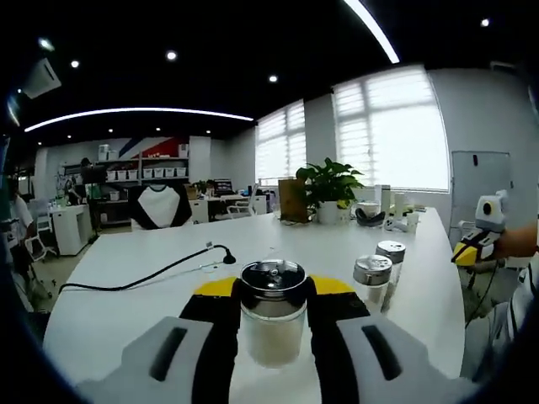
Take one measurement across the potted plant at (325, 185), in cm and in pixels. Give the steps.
Real size ~ 33.2 cm
Edge pixels: (303, 167), (349, 204)
Size in pixels = sqrt((349 - 303)**2 + (204 - 167)**2) = 59 px
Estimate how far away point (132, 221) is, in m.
0.81
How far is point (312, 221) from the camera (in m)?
1.01
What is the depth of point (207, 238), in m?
0.71
